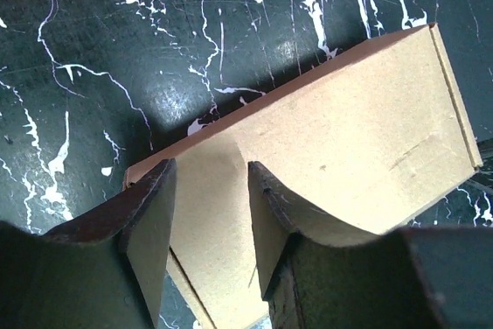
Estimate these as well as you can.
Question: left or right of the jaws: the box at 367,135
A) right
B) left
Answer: A

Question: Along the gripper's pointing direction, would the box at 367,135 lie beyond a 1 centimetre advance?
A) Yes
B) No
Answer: A

